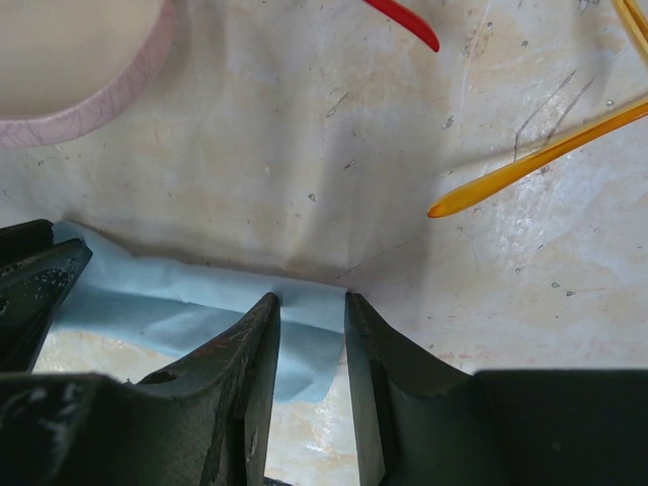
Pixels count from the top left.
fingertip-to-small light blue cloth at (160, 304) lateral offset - Left 3 in
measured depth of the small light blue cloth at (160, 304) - 7 in
